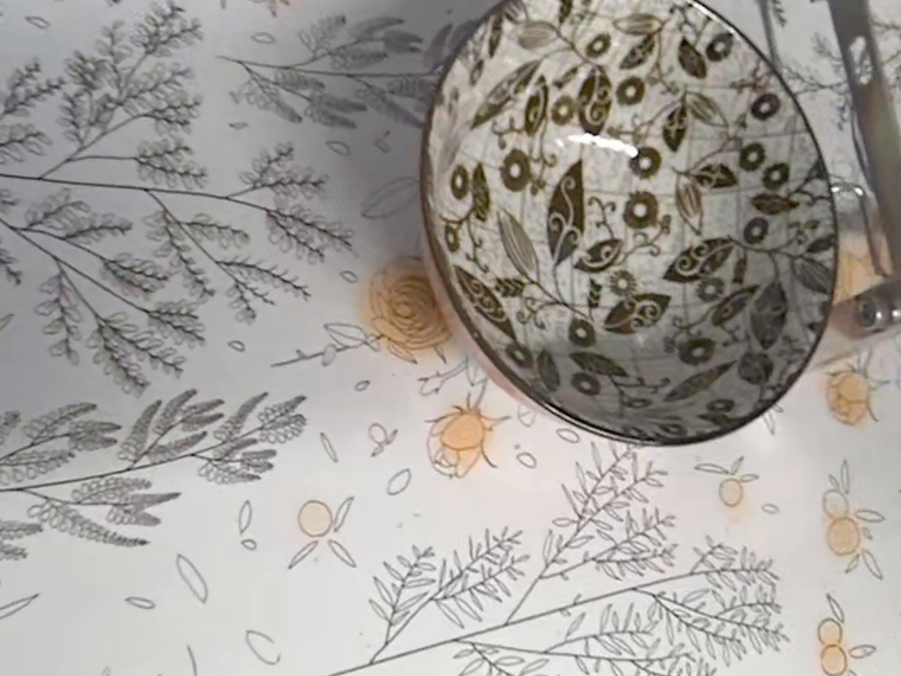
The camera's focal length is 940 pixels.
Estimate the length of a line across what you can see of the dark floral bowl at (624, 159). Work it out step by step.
Real size ≈ 11.2 cm
Edge pixels: (423, 208), (834, 208)
Apparent size = 834 - 423 = 411 px
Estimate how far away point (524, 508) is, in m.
0.275
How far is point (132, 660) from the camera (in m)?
0.235
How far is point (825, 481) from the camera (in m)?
0.308
